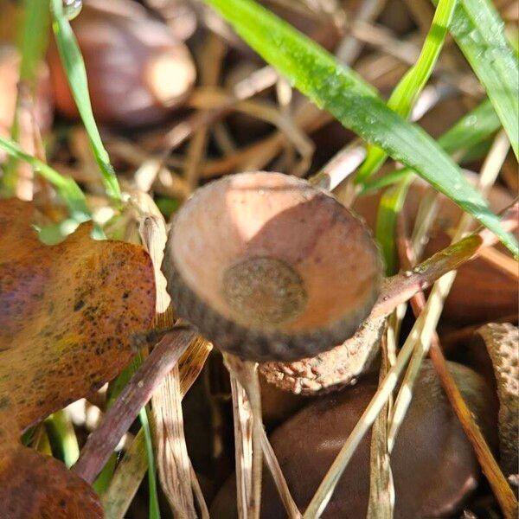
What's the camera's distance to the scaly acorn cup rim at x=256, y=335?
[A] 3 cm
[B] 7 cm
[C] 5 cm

B

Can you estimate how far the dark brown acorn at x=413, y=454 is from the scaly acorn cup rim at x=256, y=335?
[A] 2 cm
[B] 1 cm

A

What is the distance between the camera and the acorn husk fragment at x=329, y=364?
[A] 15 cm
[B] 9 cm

B

